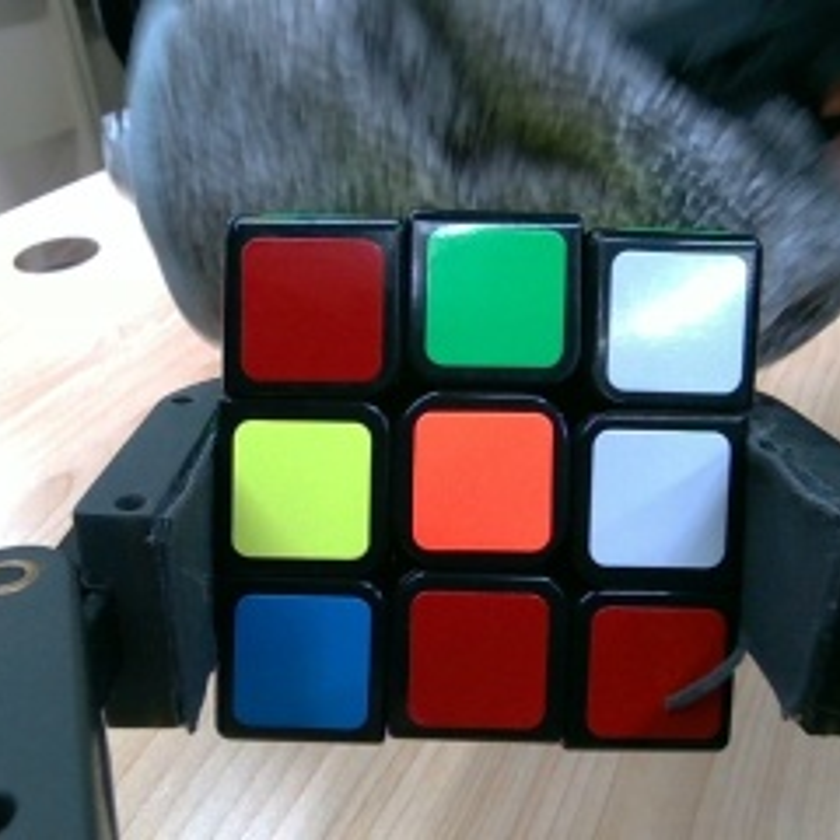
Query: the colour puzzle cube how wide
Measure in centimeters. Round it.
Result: Looks like 6 centimetres.
